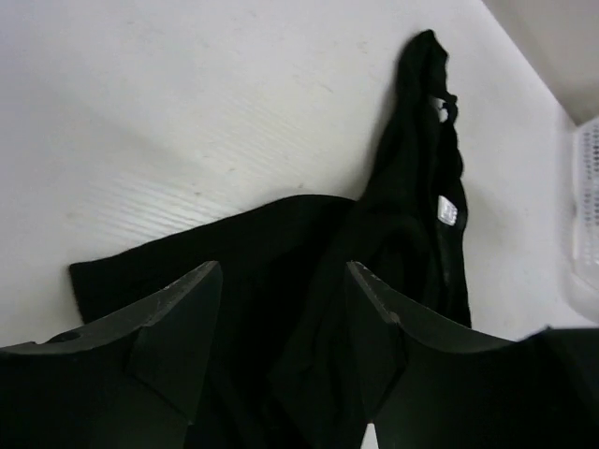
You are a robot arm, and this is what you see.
I need to know if point [168, 410] is closer than 50 millimetres to the camera. Yes or no? no
Which is closer to the camera if you compare point [44, 21] and point [464, 180]? point [44, 21]
Between point [168, 410] and point [232, 294], what's the distance, in mm? 127 millimetres
Give the depth of point [262, 58] relative to the camera. (in mm) 254 millimetres
What's the depth to point [587, 116], in mm? 644 millimetres
Estimate how far from the lens point [254, 230] is. (in mm) 234 millimetres
